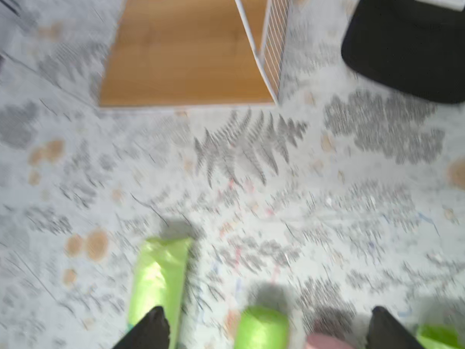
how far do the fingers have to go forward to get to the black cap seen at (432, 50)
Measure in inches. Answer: Roughly 9.5 inches ahead of the tips.
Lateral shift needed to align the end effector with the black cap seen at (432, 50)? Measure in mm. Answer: Should be 176 millimetres to the right.
